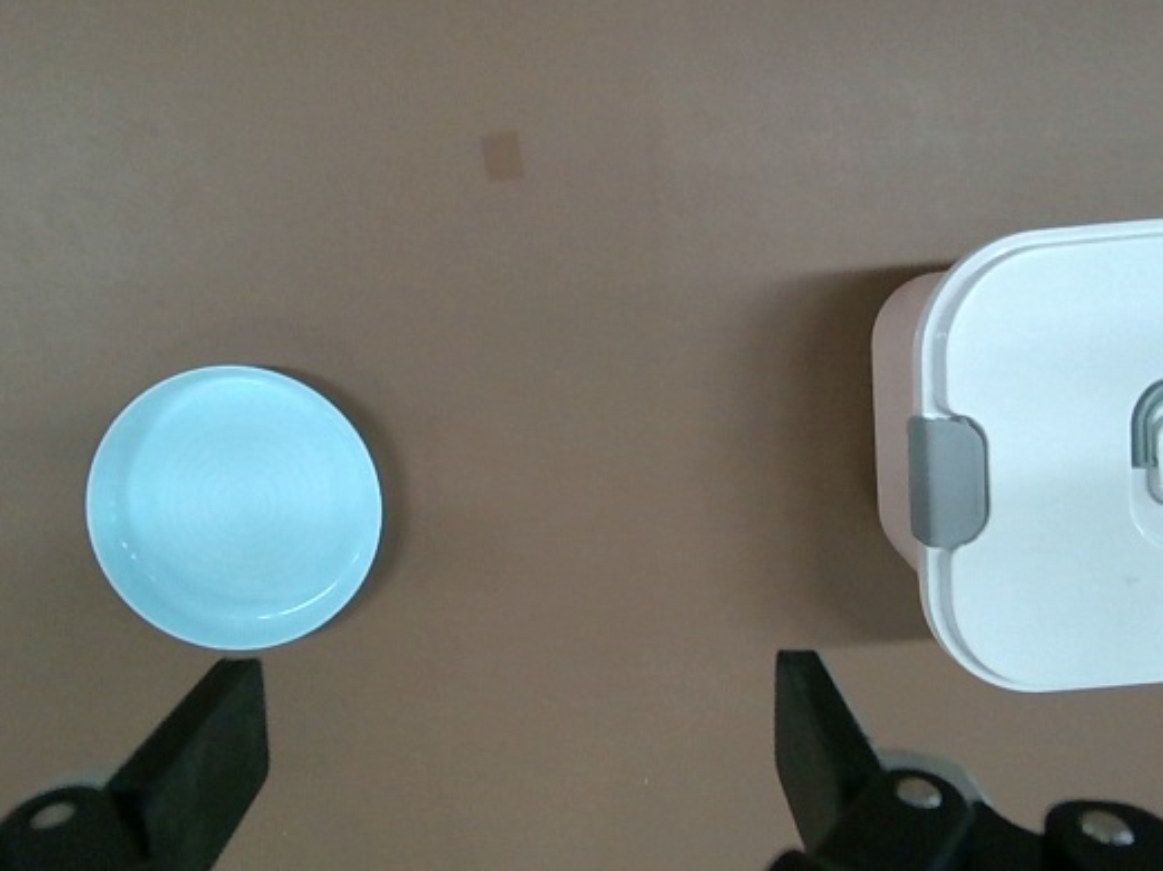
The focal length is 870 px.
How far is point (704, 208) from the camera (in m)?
0.560
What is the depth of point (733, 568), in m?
0.584
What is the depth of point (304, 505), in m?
0.565
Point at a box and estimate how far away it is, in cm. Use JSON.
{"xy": [1110, 447], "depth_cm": 42.2}
